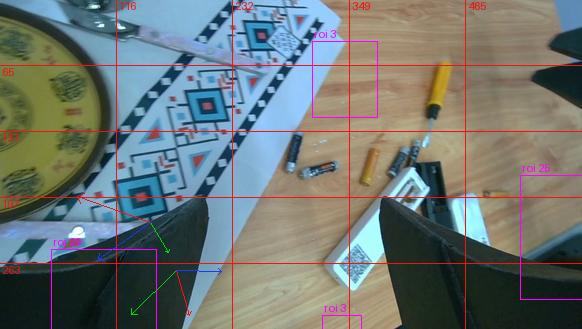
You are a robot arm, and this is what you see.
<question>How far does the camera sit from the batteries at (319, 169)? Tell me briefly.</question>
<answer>It's 11.6 inches away.</answer>
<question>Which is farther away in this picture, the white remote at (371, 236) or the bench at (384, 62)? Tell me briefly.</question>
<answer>That's the bench.</answer>
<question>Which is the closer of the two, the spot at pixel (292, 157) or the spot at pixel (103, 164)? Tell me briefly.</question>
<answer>The spot at pixel (103, 164).</answer>
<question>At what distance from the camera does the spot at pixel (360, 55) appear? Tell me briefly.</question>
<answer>The depth is 13.7 inches.</answer>
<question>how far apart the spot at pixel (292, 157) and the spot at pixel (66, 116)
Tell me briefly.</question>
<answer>They're about 7.1 inches apart.</answer>
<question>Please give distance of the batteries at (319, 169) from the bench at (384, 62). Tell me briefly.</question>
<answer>About 6.7 inches apart.</answer>
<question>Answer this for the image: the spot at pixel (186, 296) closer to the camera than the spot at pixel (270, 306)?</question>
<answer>yes</answer>
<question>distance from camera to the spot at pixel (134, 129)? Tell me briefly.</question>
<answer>Roughly 9.3 inches from the viewpoint.</answer>
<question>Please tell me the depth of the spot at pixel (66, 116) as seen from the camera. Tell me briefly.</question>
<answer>I'd say 8.5 inches.</answer>
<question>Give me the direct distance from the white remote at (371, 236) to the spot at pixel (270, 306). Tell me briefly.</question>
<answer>approx 4.6 inches</answer>
